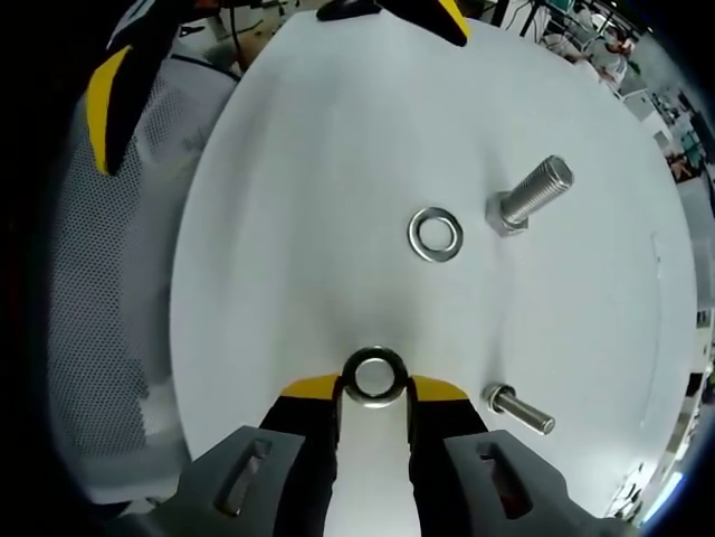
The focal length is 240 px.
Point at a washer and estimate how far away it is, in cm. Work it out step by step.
Location: (432, 213)
Edges: (415, 214), (455, 254)
Size in pixels = √((455 - 415)² + (254 - 214)²) = 57 px
Physical size ≈ 3.4 cm
Distance = focal length · physical size / size in pixels = 240 · 3.4 / 57 = 14.3 cm
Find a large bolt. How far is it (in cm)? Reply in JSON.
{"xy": [509, 209], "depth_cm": 12.2}
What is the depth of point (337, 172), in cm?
14.9
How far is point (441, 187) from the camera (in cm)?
14.5
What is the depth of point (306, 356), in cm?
13.1
